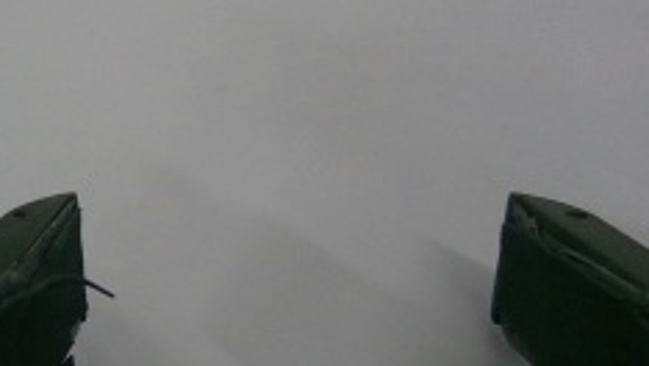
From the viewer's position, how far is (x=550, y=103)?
140mm

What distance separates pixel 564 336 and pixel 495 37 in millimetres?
86

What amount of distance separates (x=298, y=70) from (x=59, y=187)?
0.217 ft

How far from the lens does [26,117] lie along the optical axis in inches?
6.02

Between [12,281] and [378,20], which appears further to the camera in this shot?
[378,20]

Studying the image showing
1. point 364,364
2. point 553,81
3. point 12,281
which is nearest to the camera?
point 12,281

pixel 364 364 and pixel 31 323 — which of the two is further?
pixel 364 364

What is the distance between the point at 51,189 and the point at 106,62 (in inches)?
1.52

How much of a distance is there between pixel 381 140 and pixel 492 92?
0.027 meters

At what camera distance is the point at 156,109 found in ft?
0.490

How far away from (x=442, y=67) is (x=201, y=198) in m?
0.064

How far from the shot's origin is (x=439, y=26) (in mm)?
151

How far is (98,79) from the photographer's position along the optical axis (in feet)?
0.510

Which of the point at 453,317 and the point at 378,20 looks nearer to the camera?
the point at 453,317

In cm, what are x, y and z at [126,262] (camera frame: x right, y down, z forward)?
(-4.5, 1.8, 13.3)

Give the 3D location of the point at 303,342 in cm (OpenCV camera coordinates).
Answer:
(-0.5, 3.2, 12.2)

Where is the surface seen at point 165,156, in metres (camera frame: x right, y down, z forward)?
(-0.039, -0.006, 0.144)

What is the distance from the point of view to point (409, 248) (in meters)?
0.129

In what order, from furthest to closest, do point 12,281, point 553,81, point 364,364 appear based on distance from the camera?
point 553,81 > point 364,364 > point 12,281

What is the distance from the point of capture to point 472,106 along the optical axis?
0.141m

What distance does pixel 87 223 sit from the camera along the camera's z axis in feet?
0.452

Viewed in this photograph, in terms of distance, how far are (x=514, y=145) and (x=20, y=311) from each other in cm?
10.5

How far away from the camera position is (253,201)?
13.6 centimetres
